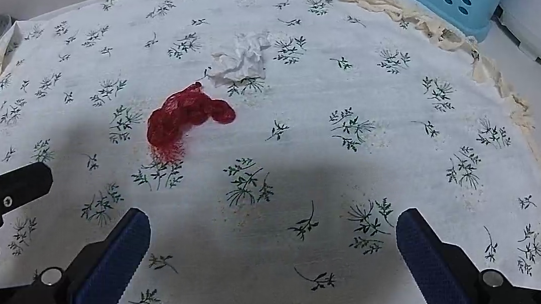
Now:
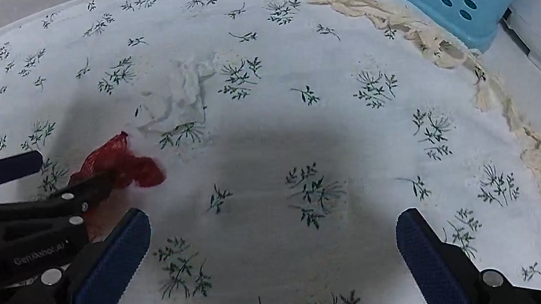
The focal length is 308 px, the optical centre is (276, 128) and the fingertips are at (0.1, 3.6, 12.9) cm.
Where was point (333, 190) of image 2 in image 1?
[365, 126]
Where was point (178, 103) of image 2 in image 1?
[249, 57]
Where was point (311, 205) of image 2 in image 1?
[349, 135]
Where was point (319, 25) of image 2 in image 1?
[348, 16]
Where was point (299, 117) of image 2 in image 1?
[337, 78]
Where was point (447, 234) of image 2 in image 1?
[453, 163]
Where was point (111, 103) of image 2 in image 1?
[181, 65]
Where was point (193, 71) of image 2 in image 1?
[255, 41]
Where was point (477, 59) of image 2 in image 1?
[473, 43]
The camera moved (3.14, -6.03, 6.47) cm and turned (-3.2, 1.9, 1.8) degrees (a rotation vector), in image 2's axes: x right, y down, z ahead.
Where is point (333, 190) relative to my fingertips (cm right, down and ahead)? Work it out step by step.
In image 1: (365, 126)
Lens distortion: small
With the camera's turn undone = (365, 126) rotated by (3.2, -1.9, -1.8) degrees = (354, 106)
Parallax in y = 106 - 190 = -84 px
Pixels from centre = 106 - 128 = -22 px
Depth = (focal length × move down - pixels from centre × move ahead) / parallax = (308 × (-6.03) - (-22) × 6.47) / (-84) = (-1857.24 - (-142.34)) / (-84) = -1714.9 / (-84) = 20.4 cm
Right of the camera = (x - centre x) × depth / focal length = (333 - 276) × 20.4 / 308 = 3.8 cm
Down from the camera = (y - centre y) × depth / focal length = (190 - 128) × 20.4 / 308 = 4.1 cm
Offset = (right, down, depth) - fingertips = (3.8, 4.1, 20.4) - (0.1, 3.6, 12.9) = (3.7, 0.5, 7.5) cm
Between the fingers? no
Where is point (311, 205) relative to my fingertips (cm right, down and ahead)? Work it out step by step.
In image 1: (349, 135)
Lens distortion: small
With the camera's turn undone = (349, 135) rotated by (3.2, -1.9, -1.8) degrees = (338, 116)
Parallax in y = 116 - 205 = -89 px
Pixels from centre = 116 - 128 = -12 px
Depth = (focal length × move down - pixels from centre × move ahead) / parallax = (308 × (-6.03) - (-12) × 6.47) / (-89) = (-1857.24 - (-77.64)) / (-89) = -1779.6 / (-89) = 20.0 cm
Right of the camera = (x - centre x) × depth / focal length = (311 - 276) × 20.0 / 308 = 2.3 cm
Down from the camera = (y - centre y) × depth / focal length = (205 - 128) × 20.0 / 308 = 5.0 cm
Offset = (right, down, depth) - fingertips = (2.3, 5.0, 20.0) - (0.1, 3.6, 12.9) = (2.2, 1.4, 7.1) cm
Between the fingers? no
